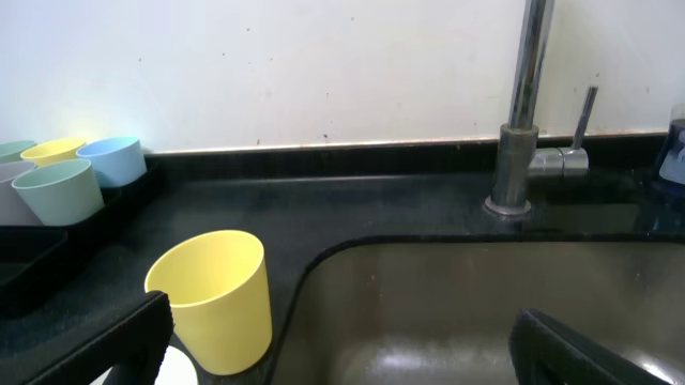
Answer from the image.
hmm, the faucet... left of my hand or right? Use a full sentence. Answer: The faucet lies to the gripper's right.
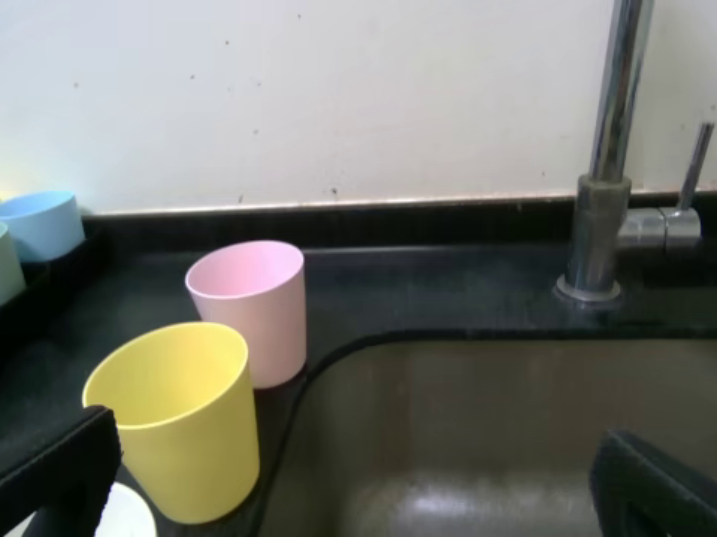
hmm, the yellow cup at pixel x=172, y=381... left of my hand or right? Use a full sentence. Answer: The yellow cup at pixel x=172, y=381 lies to the gripper's left.
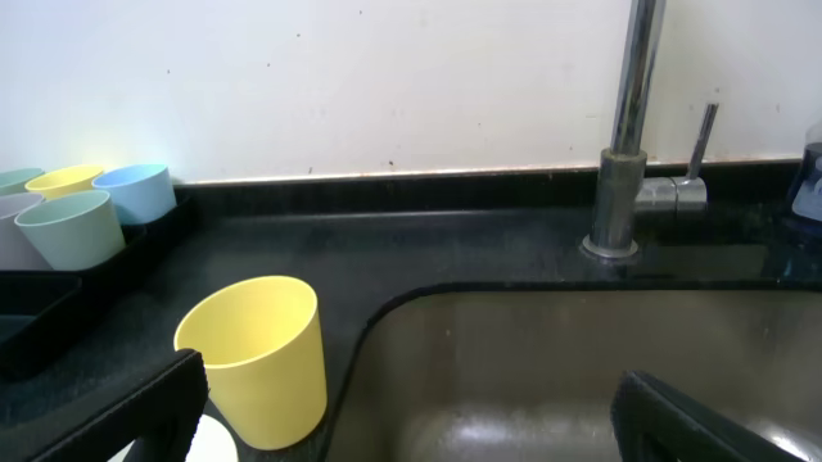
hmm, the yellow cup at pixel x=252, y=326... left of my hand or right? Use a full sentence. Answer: The yellow cup at pixel x=252, y=326 lies to the gripper's left.
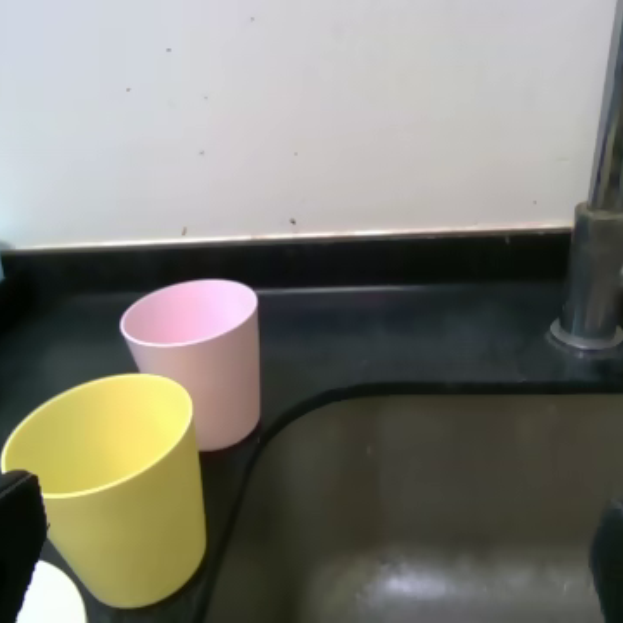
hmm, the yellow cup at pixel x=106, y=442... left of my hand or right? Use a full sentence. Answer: The yellow cup at pixel x=106, y=442 lies to the gripper's left.
